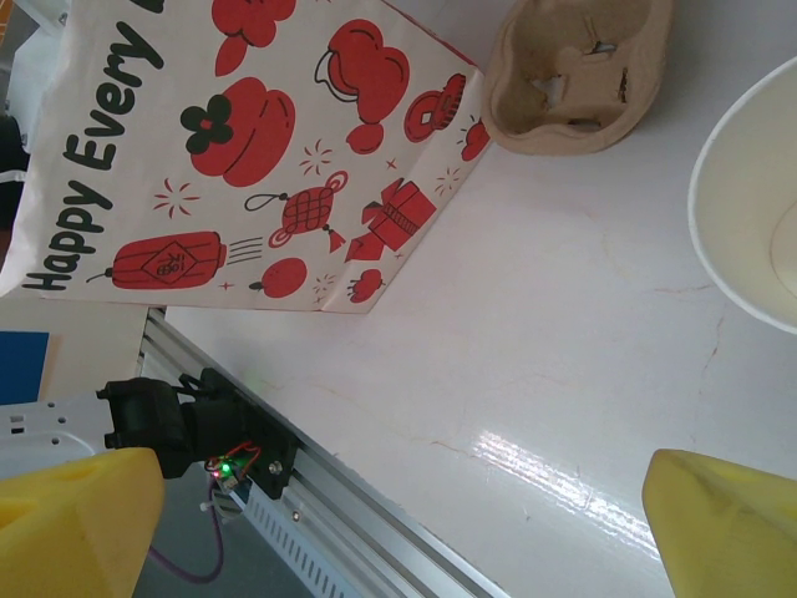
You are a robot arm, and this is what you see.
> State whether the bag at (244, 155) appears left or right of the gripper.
Left.
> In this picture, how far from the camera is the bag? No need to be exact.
Around 25 centimetres.
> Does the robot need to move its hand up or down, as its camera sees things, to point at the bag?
Up.
